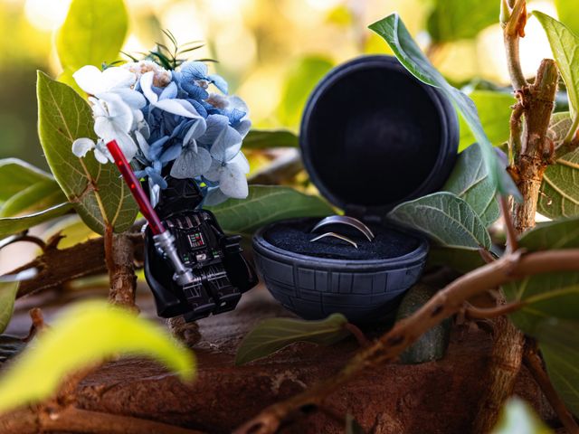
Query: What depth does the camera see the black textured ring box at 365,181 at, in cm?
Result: 28.5 cm
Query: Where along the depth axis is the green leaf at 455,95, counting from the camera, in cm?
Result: 21.2 cm
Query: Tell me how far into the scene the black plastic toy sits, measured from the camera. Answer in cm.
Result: 23.2 cm
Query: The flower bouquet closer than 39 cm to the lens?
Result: yes
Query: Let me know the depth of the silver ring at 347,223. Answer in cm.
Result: 24.3 cm
